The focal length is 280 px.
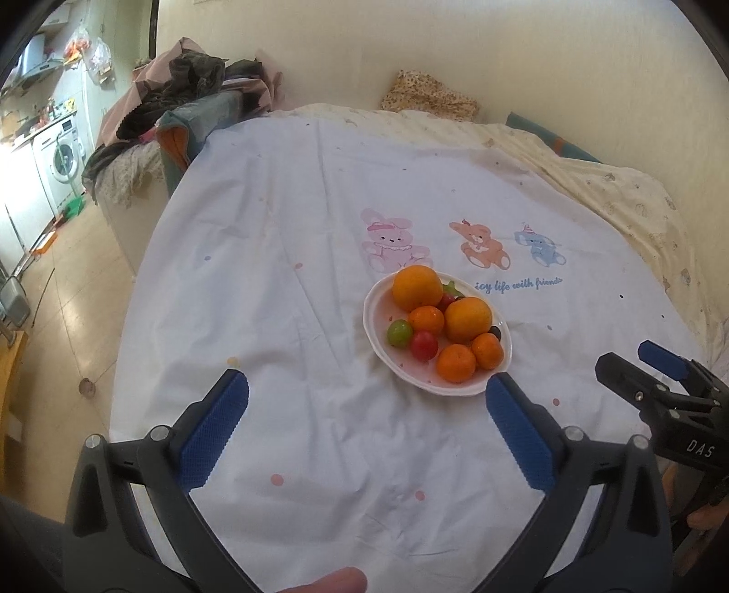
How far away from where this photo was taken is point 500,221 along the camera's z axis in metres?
0.561

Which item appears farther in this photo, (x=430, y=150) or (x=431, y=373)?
(x=430, y=150)

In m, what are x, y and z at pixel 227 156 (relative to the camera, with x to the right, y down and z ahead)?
(-0.257, -0.253, 0.431)

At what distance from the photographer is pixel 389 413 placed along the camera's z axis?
0.858ft

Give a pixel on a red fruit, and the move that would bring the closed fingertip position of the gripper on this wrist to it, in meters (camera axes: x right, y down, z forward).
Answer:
[424,346], offset (0.066, 0.025, 0.177)

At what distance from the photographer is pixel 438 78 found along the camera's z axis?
4.303 ft

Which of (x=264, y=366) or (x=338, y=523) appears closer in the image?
(x=338, y=523)

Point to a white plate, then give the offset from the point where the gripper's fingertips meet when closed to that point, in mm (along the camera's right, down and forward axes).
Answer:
(377,319), offset (15, -2, 210)

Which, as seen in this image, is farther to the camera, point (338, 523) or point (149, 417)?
point (149, 417)

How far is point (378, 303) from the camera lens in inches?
13.92

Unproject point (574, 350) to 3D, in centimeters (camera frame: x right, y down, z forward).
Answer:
(32.1, 8.9, 33.8)

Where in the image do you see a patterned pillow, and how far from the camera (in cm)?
(428,95), 133.3 cm

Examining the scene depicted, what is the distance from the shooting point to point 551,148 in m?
1.014

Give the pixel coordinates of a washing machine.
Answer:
[62,162]

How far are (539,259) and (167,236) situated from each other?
0.657m

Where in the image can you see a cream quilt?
(616, 190)

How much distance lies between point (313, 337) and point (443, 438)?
0.580ft

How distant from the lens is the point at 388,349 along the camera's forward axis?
0.315 meters

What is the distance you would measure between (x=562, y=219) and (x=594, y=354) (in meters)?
0.481

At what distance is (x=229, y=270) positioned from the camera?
34.2 centimetres

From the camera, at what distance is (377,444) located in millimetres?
236

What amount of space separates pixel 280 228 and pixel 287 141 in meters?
0.340

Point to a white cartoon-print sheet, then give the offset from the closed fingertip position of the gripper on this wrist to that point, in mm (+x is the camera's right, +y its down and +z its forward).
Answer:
(282,256), offset (-118, -87, 252)
